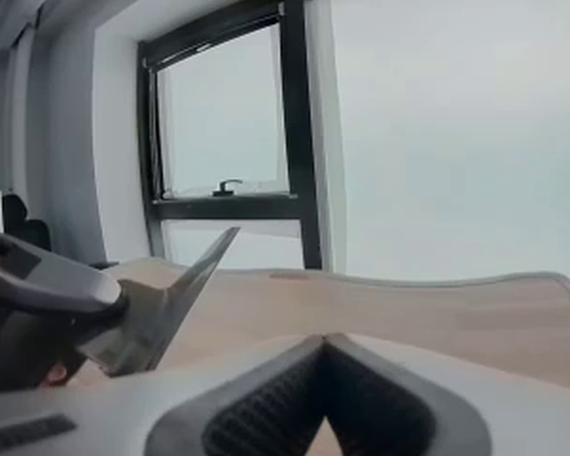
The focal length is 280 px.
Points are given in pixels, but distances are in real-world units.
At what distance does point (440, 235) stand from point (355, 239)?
1.054 feet

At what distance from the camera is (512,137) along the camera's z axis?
744 millimetres

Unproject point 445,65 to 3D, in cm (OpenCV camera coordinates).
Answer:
(54.8, -55.5, 78.9)

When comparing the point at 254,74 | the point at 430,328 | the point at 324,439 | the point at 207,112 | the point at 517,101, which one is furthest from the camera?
the point at 207,112

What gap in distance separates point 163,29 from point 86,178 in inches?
32.72

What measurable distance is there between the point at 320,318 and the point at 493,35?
105.0 cm

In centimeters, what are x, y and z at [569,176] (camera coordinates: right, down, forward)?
(94.8, -14.6, 67.8)

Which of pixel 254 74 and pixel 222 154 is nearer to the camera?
pixel 254 74

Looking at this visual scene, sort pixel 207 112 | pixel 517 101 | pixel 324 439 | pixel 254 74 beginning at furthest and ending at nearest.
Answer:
pixel 207 112 → pixel 254 74 → pixel 517 101 → pixel 324 439

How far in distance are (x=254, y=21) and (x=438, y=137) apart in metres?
0.873

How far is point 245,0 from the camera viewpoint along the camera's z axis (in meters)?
1.004

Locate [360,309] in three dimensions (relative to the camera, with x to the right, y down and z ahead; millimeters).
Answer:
(148, 165, 553)

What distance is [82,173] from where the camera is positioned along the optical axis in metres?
1.256

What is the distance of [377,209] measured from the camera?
1021 millimetres

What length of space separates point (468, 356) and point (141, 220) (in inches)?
57.99

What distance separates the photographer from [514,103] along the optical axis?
0.714m

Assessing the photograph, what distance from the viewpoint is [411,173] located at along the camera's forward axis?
0.933 m

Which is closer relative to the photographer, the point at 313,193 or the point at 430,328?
the point at 430,328

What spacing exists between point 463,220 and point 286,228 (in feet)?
2.179

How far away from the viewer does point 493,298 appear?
0.486m

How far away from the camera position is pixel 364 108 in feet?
3.143

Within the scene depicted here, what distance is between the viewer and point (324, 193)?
1040 millimetres

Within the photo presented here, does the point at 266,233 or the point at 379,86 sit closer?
the point at 379,86
